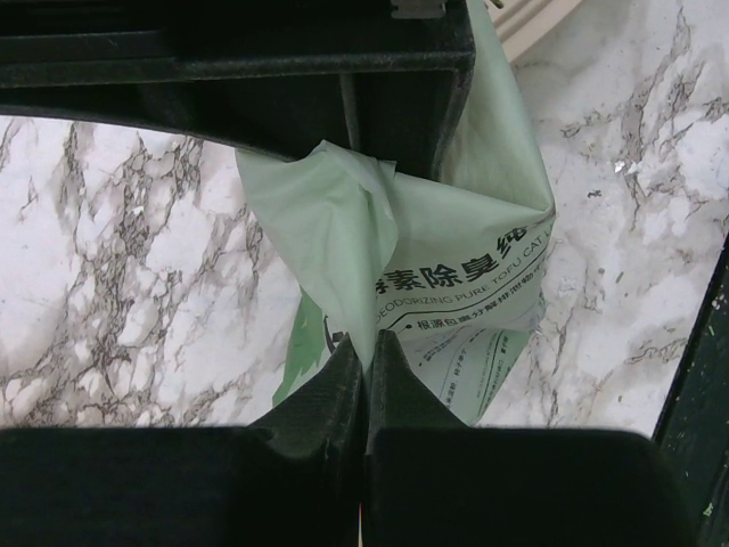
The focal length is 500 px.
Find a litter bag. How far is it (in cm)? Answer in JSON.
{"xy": [414, 253], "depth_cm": 14.9}
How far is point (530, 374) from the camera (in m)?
0.34
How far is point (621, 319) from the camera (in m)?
0.34
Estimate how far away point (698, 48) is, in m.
0.34
